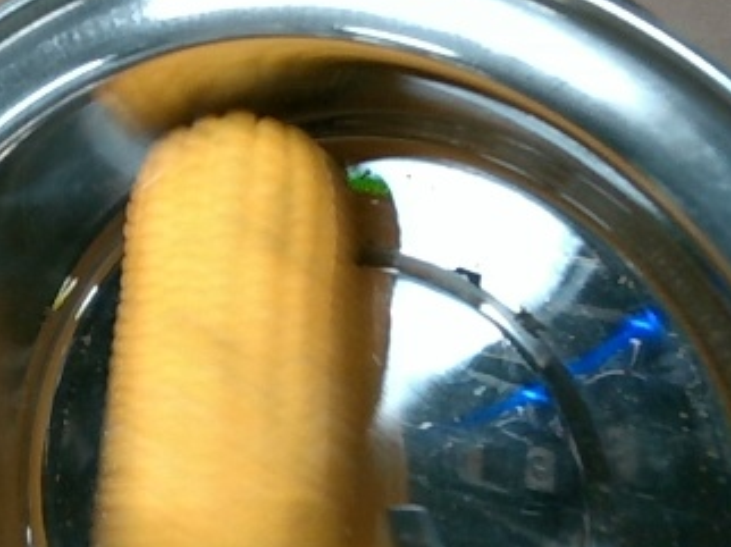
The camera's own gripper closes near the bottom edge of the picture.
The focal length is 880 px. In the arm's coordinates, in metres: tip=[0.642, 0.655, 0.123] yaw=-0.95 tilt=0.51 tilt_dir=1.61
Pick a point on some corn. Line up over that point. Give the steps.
Corn: pixel (237, 402)
Spot straight below the gripper: (218, 529)
Gap right in the picture ≈ 0.004 m
Gap up in the picture ≈ 0.026 m
Picture right, in the arm's axes = (cos(yaw), sin(yaw)) = (cos(-0.95), sin(-0.95)) = (0.582, -0.813)
Picture up, in the arm's axes = (-sin(yaw), cos(yaw)) = (0.813, 0.582)
Move = gap right × picture right + gap up × picture up = 0.004 × (0.582, -0.813) + 0.026 × (0.813, 0.582) = (0.023, 0.012) m
New position = tip + move = (0.642, 0.655) + (0.023, 0.012) = (0.665, 0.667) m
Length of the move = √(0.023² + 0.012²) = 0.026 m
Already lined up (within 0.02 m)? 0.026 ≥ 0.02, so no
